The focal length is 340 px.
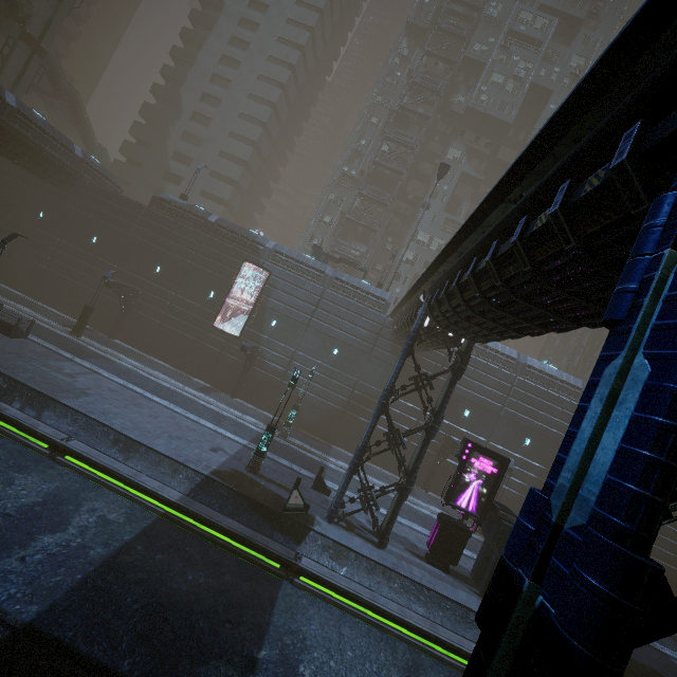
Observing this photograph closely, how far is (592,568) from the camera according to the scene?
222cm

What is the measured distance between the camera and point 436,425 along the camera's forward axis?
15.4 meters

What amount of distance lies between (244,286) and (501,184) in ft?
84.1

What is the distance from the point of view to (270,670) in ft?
28.9

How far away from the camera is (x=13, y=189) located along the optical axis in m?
31.6

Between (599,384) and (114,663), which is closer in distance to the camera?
(599,384)

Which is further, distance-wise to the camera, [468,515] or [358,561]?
[468,515]

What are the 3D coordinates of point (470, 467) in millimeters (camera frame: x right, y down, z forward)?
(6334, 6182, 16281)

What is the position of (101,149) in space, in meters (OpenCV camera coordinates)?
(-32.05, -25.49, 45.69)

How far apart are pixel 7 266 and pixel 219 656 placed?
38.4 meters

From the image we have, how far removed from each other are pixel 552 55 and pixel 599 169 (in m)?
59.4

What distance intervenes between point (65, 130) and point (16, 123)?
24.5 m

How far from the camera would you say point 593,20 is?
149 feet

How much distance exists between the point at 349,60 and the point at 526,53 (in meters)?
52.3

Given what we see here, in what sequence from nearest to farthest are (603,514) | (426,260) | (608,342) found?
(603,514) < (608,342) < (426,260)

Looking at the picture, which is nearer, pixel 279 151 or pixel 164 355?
pixel 164 355

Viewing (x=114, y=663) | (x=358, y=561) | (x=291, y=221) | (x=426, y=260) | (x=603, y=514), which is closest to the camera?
(x=603, y=514)

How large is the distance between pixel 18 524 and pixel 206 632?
20.2 feet

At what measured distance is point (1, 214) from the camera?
31281 millimetres

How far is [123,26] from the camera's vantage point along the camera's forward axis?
74375mm

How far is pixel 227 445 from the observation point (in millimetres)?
18656

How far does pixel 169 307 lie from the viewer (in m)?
30.1

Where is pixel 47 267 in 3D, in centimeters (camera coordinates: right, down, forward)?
(-2670, -654, 3102)
